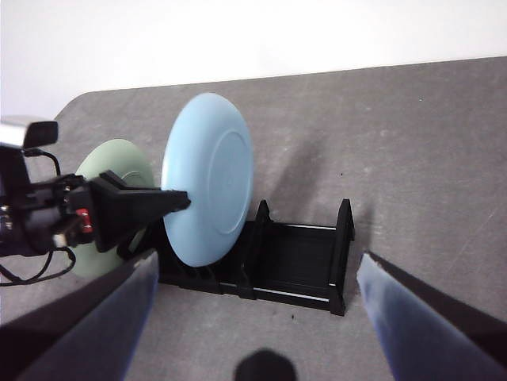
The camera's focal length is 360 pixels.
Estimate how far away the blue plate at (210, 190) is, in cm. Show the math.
Real span ≈ 19.4 cm
Edge pixels: (207, 93), (207, 265)
Apparent span = 265 − 93 = 172 px
Depth = focal length × real span ÷ apparent span = 360 × 19.4 ÷ 172 = 40.6 cm
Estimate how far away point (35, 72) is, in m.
1.027
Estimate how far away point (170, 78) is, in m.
0.918
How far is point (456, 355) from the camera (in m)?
0.080
